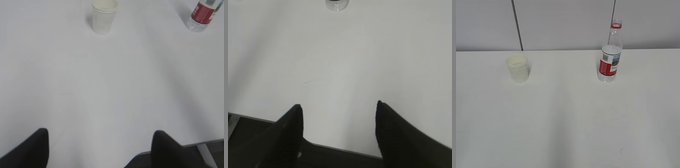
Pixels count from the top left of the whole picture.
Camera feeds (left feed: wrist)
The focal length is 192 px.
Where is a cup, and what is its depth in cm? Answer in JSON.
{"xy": [105, 16], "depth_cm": 47.2}
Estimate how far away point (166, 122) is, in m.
0.365
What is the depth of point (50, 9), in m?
0.549
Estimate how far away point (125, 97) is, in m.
0.391
